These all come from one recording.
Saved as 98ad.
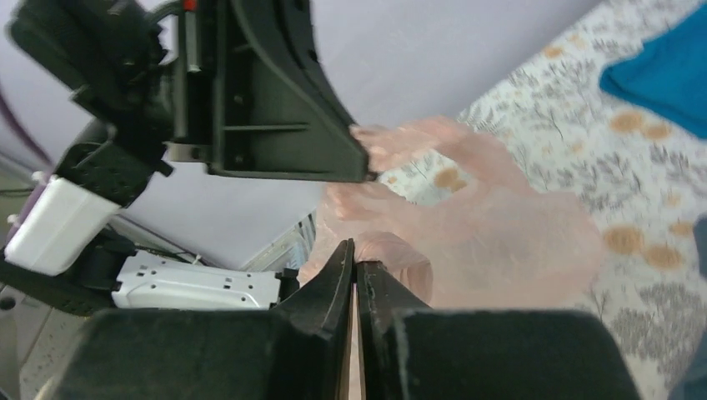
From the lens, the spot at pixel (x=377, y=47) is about 63 centimetres away.
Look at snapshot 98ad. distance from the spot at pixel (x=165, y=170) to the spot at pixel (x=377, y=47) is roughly 47 centimetres
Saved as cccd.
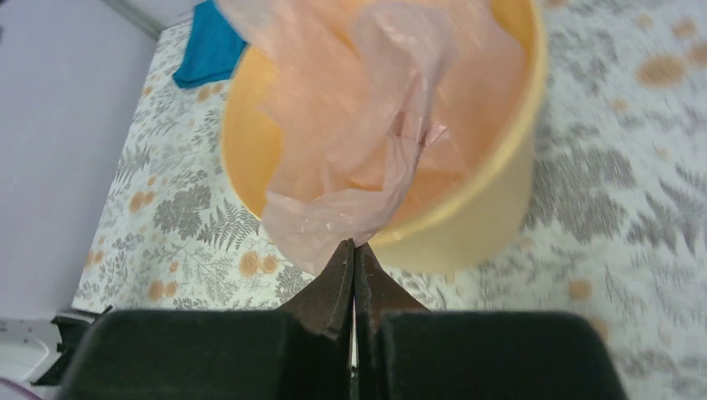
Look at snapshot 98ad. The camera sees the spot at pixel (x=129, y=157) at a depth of 25 centimetres.
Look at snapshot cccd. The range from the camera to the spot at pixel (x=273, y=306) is 51 centimetres.
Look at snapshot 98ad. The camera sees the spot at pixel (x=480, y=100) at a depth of 69 centimetres.
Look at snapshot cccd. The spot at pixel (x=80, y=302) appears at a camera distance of 73 centimetres.
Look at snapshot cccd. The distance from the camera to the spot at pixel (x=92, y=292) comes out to 72 centimetres.
